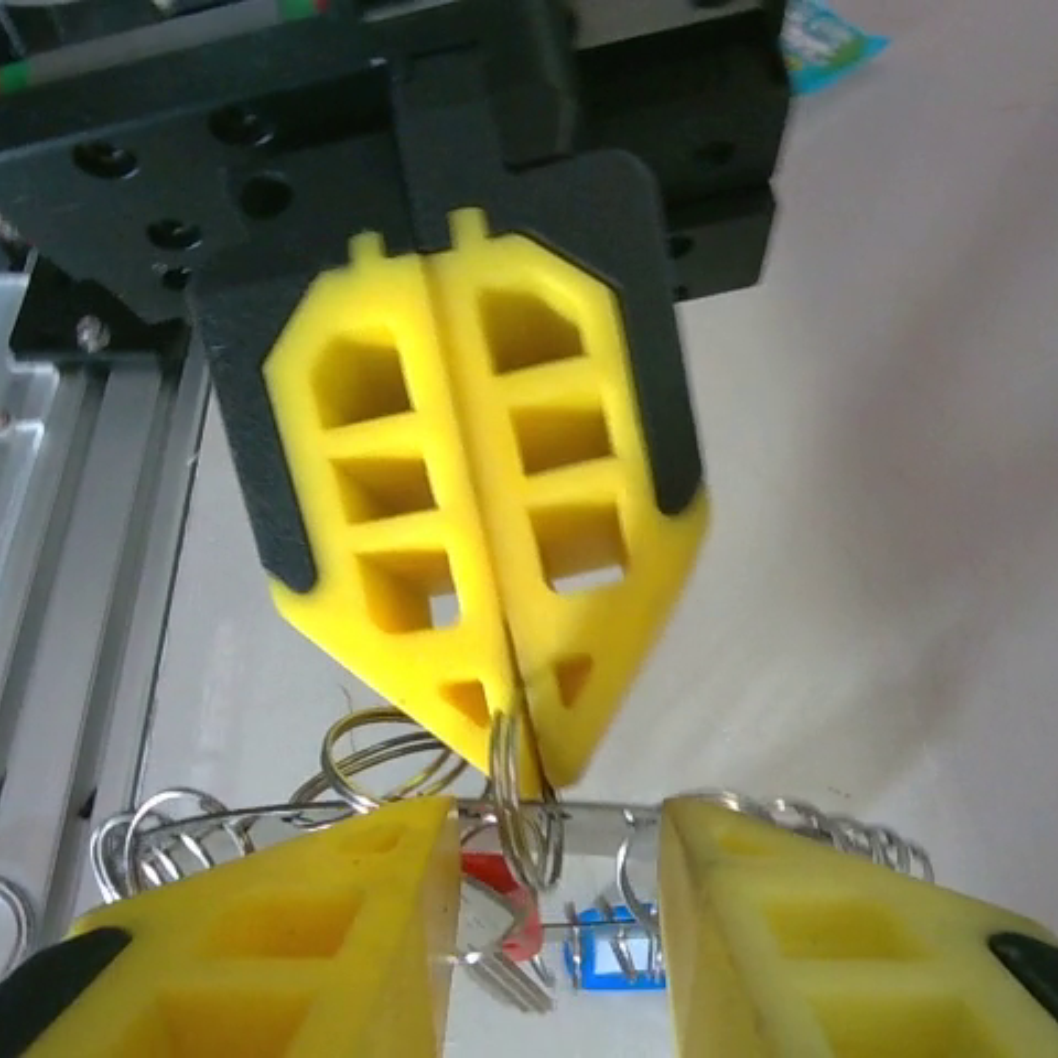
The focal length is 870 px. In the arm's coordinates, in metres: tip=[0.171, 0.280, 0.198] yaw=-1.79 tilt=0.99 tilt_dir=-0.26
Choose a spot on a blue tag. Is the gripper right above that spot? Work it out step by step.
Blue tag: at (611, 962)
Going straight down, the gripper lands at: (514, 957)
Gap right in the picture ≈ 0.029 m
Gap up in the picture ≈ -0.001 m
Picture right, in the arm's axes = (cos(yaw), sin(yaw)) = (cos(-1.79), sin(-1.79)) = (-0.217, -0.976)
Picture up, in the arm's axes = (-sin(yaw), cos(yaw)) = (0.976, -0.217)
Move = gap right × picture right + gap up × picture up = 0.029 × (-0.217, -0.976) + (-0.001) × (0.976, -0.217) = (-0.007, -0.028) m
Goal = tip + move = (0.171, 0.280) + (-0.007, -0.028) = (0.164, 0.252) m
Distance to move = √((-0.007)² + (-0.028)²) = 0.029 m
Lined up (within 0.02 m)? 0.029 ≥ 0.02, so no
